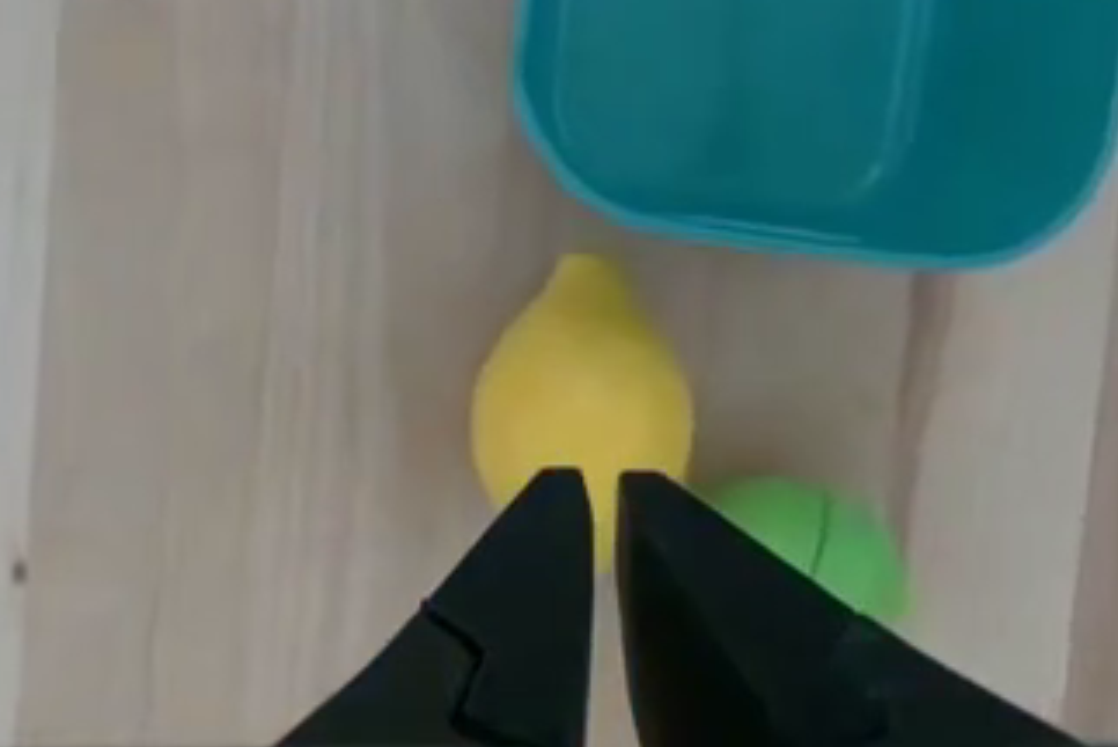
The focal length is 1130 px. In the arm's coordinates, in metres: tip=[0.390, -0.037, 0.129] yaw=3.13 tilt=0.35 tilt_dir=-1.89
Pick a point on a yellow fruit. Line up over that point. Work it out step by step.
Yellow fruit: at (581, 376)
Where the gripper would land: (502, 427)
Gap right in the picture ≈ 0.014 m
Gap up in the picture ≈ 0.009 m
Picture right, in the arm's axes = (cos(yaw), sin(yaw)) = (cos(3.13), sin(3.13)) = (-1.000, 0.012)
Picture up, in the arm's axes = (-sin(yaw), cos(yaw)) = (-0.012, -1.000)
Move = gap right · picture right + gap up · picture up = 0.014 · (-1.000, 0.012) + 0.009 · (-0.012, -1.000) = (-0.014, -0.009) m
Target = tip + move = (0.390, -0.037) + (-0.014, -0.009) = (0.376, -0.046) m
Distance to move = √((-0.014)² + (-0.009)²) = 0.017 m
Lined up already (within 0.02 m)? 0.017 < 0.02, so yes
